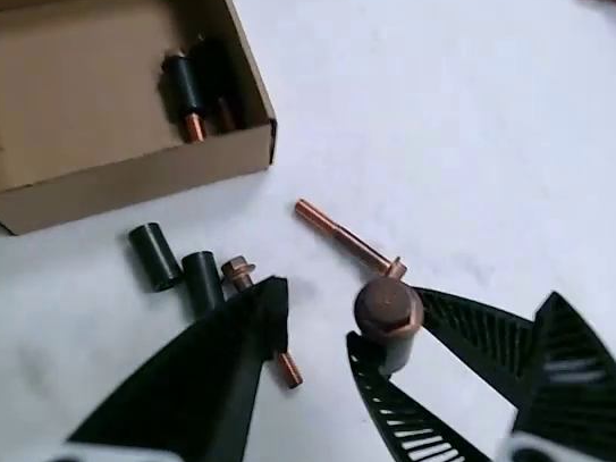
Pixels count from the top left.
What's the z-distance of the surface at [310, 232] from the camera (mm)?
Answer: The camera is 304 millimeters from the surface at [310, 232].
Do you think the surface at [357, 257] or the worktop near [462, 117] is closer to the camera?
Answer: The surface at [357, 257] is closer.
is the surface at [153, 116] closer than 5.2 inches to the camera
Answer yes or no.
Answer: no
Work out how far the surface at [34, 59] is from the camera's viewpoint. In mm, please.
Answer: Maybe 316 millimeters.
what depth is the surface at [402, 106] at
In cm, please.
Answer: Close to 34.3 centimeters.
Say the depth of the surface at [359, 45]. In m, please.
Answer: Estimated at 0.355 meters.
